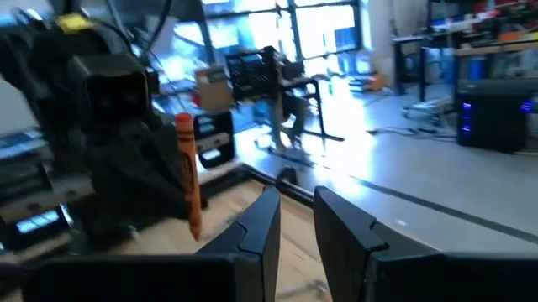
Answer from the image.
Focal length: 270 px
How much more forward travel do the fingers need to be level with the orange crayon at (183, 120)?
approximately 46mm
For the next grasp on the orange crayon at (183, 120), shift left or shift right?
left
